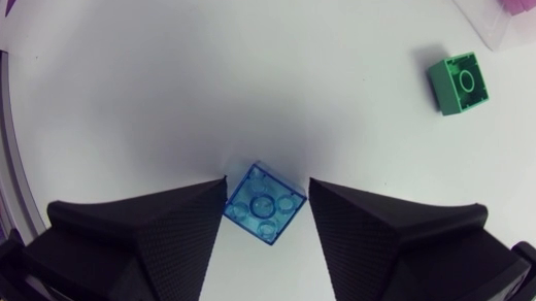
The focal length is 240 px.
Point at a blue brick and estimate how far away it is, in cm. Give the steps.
Pixel: (264, 203)
Opposite edges: (237, 186), (289, 222)
Size in pixels = √((289 - 237)² + (222 - 186)²) = 63 px
True size ≈ 3.2 cm
Depth = focal length · true size / size in pixels = 240 · 3.2 / 63 = 12.2 cm
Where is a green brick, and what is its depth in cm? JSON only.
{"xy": [460, 84], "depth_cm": 10.3}
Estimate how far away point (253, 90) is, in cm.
13.1
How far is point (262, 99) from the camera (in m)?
0.130
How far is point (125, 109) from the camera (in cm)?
13.7
